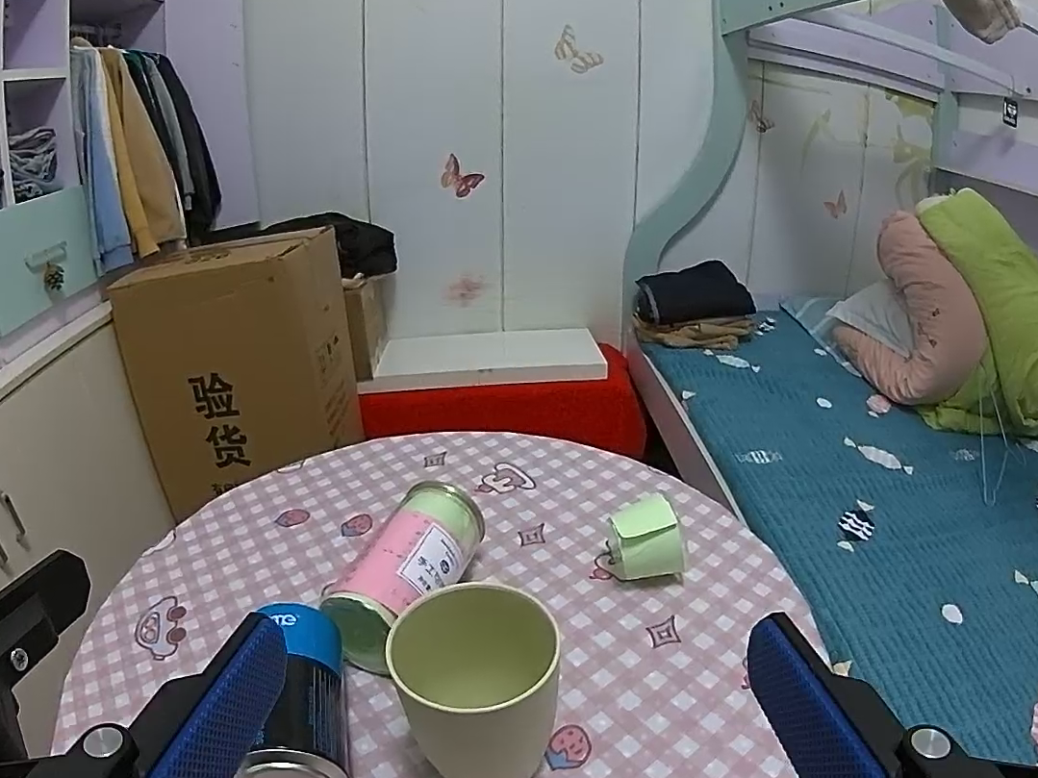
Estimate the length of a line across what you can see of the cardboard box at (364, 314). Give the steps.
Real size ≈ 28.2 cm
Edges: (363, 277), (367, 380)
Apparent size = √((367 - 363)² + (380 - 277)²) = 103 px
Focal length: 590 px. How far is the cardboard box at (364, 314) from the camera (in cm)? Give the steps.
Depth = focal length × real size / apparent size = 590 × 28.2 / 103 = 161.5 cm
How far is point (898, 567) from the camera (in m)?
0.81
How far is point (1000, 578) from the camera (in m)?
0.75
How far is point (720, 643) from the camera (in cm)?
37.9
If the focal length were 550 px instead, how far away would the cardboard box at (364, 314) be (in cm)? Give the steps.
Depth = focal length × real size / apparent size = 550 × 28.2 / 103 = 150.6 cm
